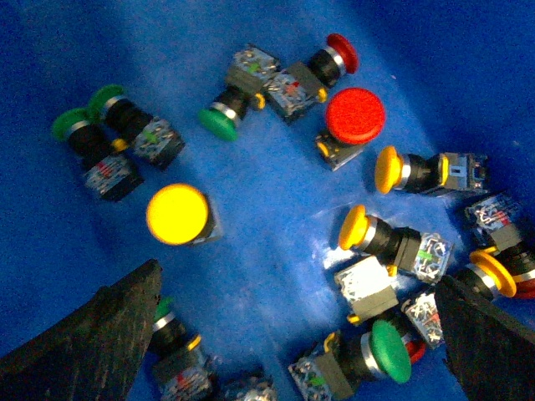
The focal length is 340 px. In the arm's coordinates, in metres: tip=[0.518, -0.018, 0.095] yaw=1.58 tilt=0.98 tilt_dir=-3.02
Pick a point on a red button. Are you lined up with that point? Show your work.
Red button: pixel (355, 115)
Where the gripper would land if it went straight down: (312, 329)
Error right in the picture ≈ 0.036 m
Error up in the picture ≈ 0.125 m
Picture right, in the arm's axes = (cos(yaw), sin(yaw)) = (cos(1.58), sin(1.58)) = (-0.009, 1.000)
Picture up, in the arm's axes = (-sin(yaw), cos(yaw)) = (-1.000, -0.009)
Move = error right × picture right + error up × picture up = 0.036 × (-0.009, 1.000) + 0.125 × (-1.000, -0.009) = (-0.125, 0.035) m
Goal = tip + move = (0.518, -0.018) + (-0.125, 0.035) = (0.393, 0.017) m
Length of the move = √((-0.125)² + 0.035²) = 0.130 m
Lined up (within 0.02 m)? 0.130 ≥ 0.02, so no
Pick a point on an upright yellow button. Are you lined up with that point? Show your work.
Upright yellow button: pixel (177, 213)
Where the gripper would land if it went straight down: (312, 329)
Error right in the picture ≈ -0.077 m
Error up in the picture ≈ 0.058 m
Picture right, in the arm's axes = (cos(yaw), sin(yaw)) = (cos(1.58), sin(1.58)) = (-0.009, 1.000)
Picture up, in the arm's axes = (-sin(yaw), cos(yaw)) = (-1.000, -0.009)
Move = error right × picture right + error up × picture up = -0.077 × (-0.009, 1.000) + 0.058 × (-1.000, -0.009) = (-0.057, -0.078) m
Goal = tip + move = (0.518, -0.018) + (-0.057, -0.078) = (0.461, -0.096) m
Length of the move = √((-0.057)² + (-0.078)²) = 0.097 m
Lined up (within 0.02 m)? 0.097 ≥ 0.02, so no
